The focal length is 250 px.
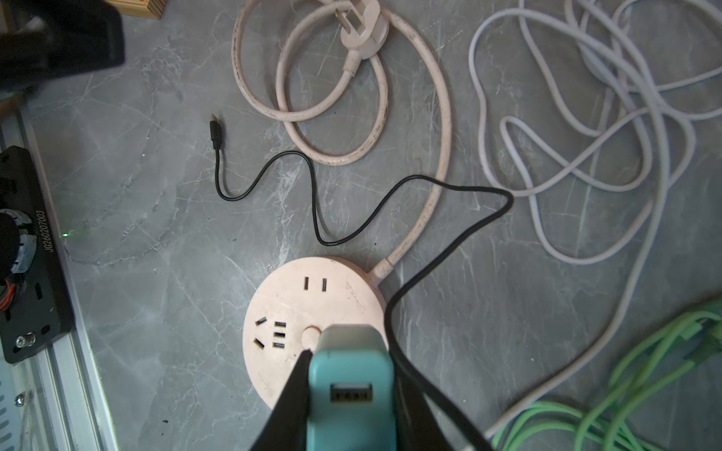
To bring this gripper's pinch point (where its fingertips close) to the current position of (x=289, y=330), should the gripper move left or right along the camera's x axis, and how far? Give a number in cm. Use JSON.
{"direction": "left", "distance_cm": 4.1}

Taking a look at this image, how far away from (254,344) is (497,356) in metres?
0.166

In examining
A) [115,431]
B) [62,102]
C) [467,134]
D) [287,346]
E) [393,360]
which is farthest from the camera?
[62,102]

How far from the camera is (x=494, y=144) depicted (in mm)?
190

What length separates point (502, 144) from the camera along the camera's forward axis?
0.620 ft

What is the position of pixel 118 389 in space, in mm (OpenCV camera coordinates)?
(-202, 140, 220)

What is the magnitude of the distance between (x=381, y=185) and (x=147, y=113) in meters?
0.242

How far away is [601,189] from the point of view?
0.571 feet

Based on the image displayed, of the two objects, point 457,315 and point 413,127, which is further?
point 413,127

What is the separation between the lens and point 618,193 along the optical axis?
0.172m

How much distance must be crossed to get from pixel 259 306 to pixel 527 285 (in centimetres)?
18.5

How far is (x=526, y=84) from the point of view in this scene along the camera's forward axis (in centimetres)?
19.1

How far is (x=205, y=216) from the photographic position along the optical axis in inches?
8.86

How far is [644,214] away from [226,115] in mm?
321

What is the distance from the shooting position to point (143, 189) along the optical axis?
0.790 feet

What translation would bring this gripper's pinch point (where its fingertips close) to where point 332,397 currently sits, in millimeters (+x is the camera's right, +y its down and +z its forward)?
(-5, -1, -20)

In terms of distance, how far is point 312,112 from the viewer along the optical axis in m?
0.209

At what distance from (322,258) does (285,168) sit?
88mm

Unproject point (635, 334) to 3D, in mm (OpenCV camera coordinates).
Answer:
(180, 69, 161)

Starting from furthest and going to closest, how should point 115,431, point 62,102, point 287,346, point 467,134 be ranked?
point 62,102, point 115,431, point 467,134, point 287,346

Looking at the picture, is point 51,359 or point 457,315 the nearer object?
point 457,315

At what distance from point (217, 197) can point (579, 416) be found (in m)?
0.299

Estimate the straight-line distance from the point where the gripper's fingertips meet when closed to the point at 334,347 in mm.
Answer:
20

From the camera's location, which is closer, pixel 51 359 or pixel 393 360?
pixel 393 360

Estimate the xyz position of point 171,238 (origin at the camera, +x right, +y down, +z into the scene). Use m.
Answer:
(-0.163, 0.017, 0.229)

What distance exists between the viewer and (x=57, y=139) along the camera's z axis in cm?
26.8

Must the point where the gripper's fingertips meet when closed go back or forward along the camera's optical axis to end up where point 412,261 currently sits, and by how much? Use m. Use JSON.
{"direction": "forward", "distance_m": 0.095}
